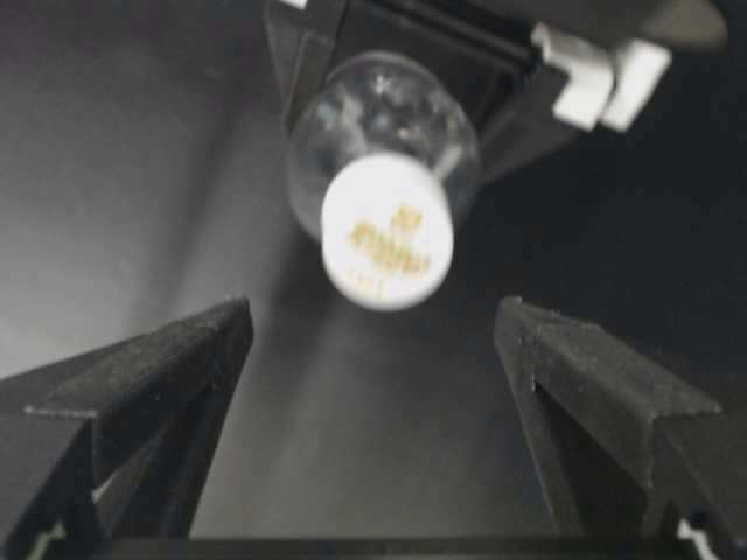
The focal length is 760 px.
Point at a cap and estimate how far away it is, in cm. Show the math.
Location: (385, 231)
Endpoints: (321, 231), (452, 231)
Span in the image = 452 - 321 = 131 px
Actual span: about 3.1 cm
Depth = focal length * actual span / span in the image = 760 * 3.1 / 131 = 18.0 cm
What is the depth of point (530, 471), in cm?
44.0
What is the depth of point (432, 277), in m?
0.185
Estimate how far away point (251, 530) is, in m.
0.453
